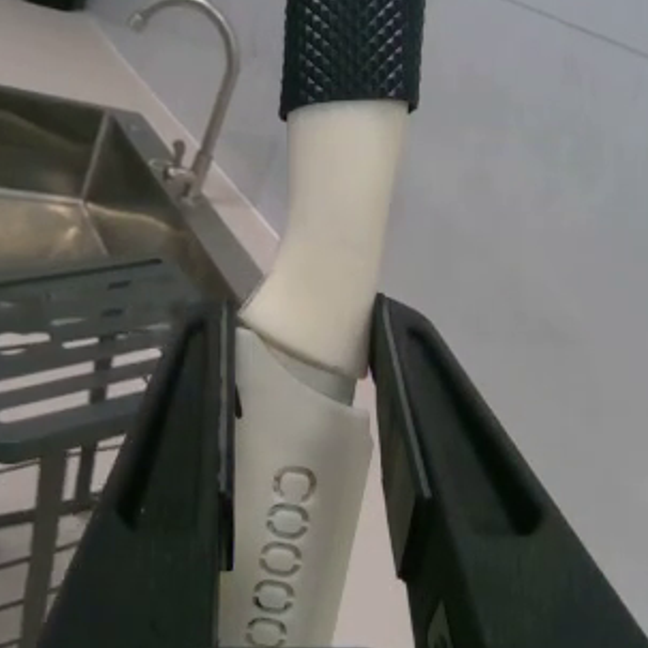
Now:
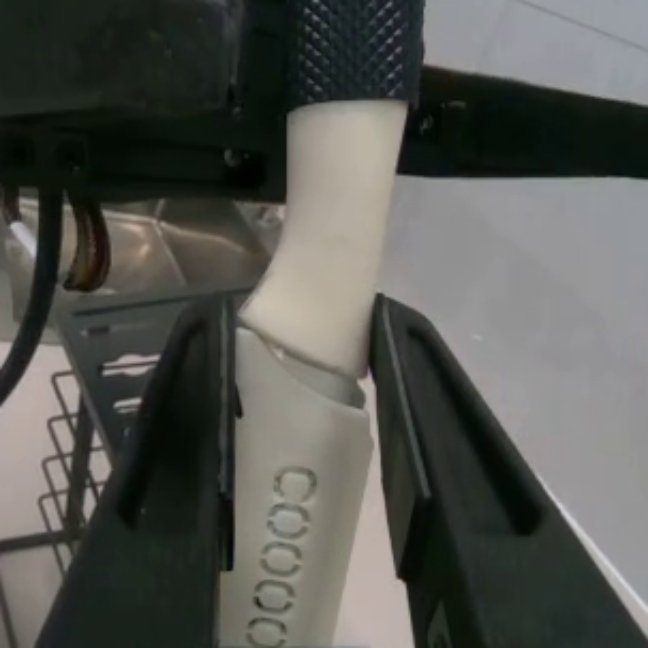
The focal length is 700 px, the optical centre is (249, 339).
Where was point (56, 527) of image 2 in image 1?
out of view
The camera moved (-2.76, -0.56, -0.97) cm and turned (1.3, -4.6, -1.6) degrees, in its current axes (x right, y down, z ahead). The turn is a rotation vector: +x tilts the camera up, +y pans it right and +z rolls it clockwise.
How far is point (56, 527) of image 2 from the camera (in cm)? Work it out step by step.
Match in image 1: out of view, so can't triangulate
Depth: about 51.4 cm
